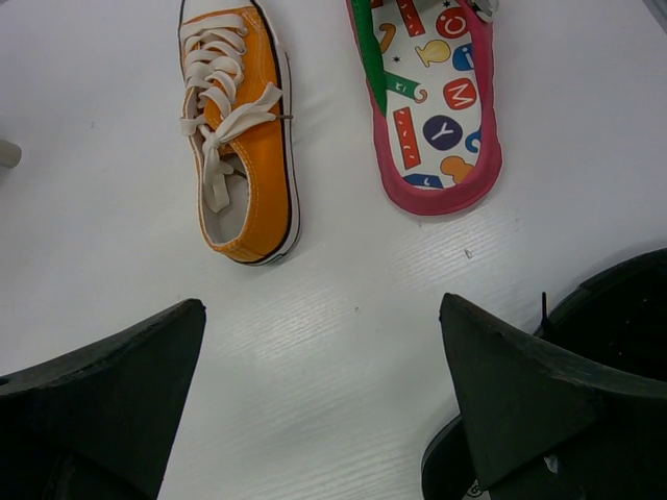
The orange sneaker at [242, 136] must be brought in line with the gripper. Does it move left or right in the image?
right
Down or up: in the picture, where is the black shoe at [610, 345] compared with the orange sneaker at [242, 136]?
down
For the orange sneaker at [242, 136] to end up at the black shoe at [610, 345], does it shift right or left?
right
